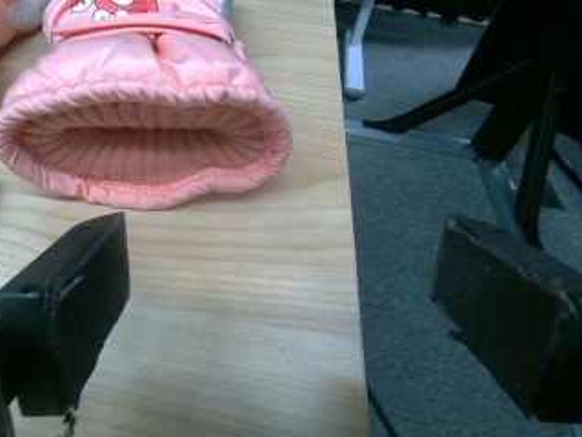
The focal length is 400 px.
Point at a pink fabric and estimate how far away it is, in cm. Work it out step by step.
Position in the image: (139, 122)
Opposite edges: (4, 104), (277, 104)
Size in pixels = 277 - 4 = 273 px
Real size ≈ 8.2 cm
Depth = focal length * real size / size in pixels = 400 * 8.2 / 273 = 12.0 cm
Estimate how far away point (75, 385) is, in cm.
6.8
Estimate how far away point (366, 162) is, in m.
1.138
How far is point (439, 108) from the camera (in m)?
1.132
